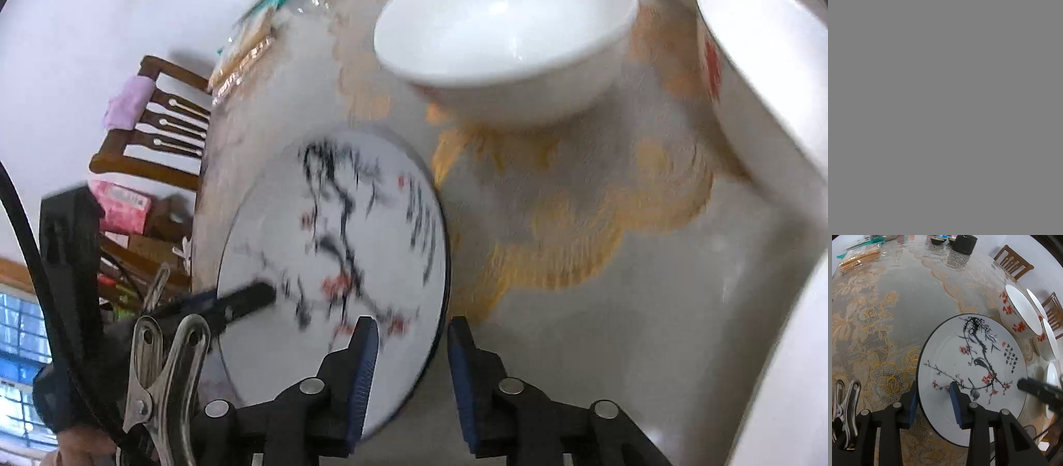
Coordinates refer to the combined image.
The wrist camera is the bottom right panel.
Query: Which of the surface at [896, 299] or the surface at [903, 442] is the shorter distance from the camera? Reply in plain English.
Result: The surface at [903, 442] is the nearer one.
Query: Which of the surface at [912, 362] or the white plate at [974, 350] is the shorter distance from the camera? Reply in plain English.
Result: The surface at [912, 362] is the nearer one.
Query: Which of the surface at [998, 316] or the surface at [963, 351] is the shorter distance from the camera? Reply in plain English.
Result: The surface at [963, 351] is the nearer one.
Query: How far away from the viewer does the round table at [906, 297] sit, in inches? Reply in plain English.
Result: Roughly 6.3 inches from the viewpoint.
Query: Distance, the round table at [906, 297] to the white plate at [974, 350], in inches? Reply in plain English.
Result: Just about 5.5 inches.
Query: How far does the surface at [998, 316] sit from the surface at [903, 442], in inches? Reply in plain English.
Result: Approximately 11.2 inches.
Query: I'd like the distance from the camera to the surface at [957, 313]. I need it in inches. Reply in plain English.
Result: The surface at [957, 313] sits about 7.1 inches away.
